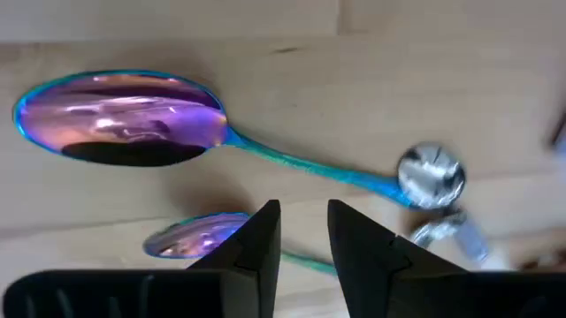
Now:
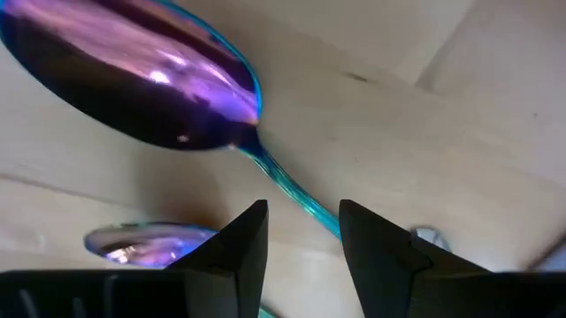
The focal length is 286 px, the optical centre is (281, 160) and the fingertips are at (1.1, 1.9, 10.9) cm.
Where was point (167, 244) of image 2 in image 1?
[204, 234]
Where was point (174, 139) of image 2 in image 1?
[175, 156]
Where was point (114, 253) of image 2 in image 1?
[165, 252]
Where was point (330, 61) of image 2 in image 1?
[255, 48]
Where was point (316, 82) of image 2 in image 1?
[254, 69]
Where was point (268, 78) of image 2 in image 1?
[217, 82]
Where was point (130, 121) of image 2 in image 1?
[137, 155]
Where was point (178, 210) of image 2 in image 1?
[206, 205]
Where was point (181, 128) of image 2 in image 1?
[175, 147]
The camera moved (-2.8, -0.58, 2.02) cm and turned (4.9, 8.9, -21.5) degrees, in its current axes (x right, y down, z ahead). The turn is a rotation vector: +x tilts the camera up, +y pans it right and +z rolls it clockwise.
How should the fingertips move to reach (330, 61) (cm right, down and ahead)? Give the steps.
In image 1: (255, 48)
Lens distortion: small
Corrected for the turn = (255, 48) rotated by (-4.9, -8.9, 21.5) degrees = (250, 64)
Parallax in x = 250 - 330 = -80 px
Pixels from centre = 250 - 281 = -31 px
Depth = (focal length * move right - pixels from centre * move ahead) / parallax = (286 * (-2.8) - (-31) * 2.02) / (-80) = (-800.8 - (-62.62)) / (-80) = -738.18 / (-80) = 9.2 cm
Right of the camera = (x - centre x) * depth / focal length = (330 - 281) * 9.2 / 286 = 1.6 cm
Down from the camera = (y - centre y) * depth / focal length = (61 - 160) * 9.2 / 286 = -3.2 cm
Offset = (right, down, depth) - fingertips = (1.6, -3.2, 9.2) - (1.1, 1.9, 10.9) = (0.5, -5.1, -1.7) cm
Would closing now pinch that exact spot? no
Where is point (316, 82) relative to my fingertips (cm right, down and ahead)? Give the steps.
In image 1: (254, 69)
Lens distortion: small
Corrected for the turn = (254, 69) rotated by (-4.9, -8.9, 21.5) degrees = (241, 82)
Parallax in x = 241 - 316 = -75 px
Pixels from centre = 241 - 281 = -40 px
Depth = (focal length * move right - pixels from centre * move ahead) / parallax = (286 * (-2.8) - (-40) * 2.02) / (-75) = (-800.8 - (-80.8)) / (-75) = -720 / (-75) = 9.6 cm
Right of the camera = (x - centre x) * depth / focal length = (316 - 281) * 9.6 / 286 = 1.2 cm
Down from the camera = (y - centre y) * depth / focal length = (82 - 160) * 9.6 / 286 = -2.6 cm
Offset = (right, down, depth) - fingertips = (1.2, -2.6, 9.6) - (1.1, 1.9, 10.9) = (0.1, -4.5, -1.3) cm
Would closing now pinch that exact spot? no
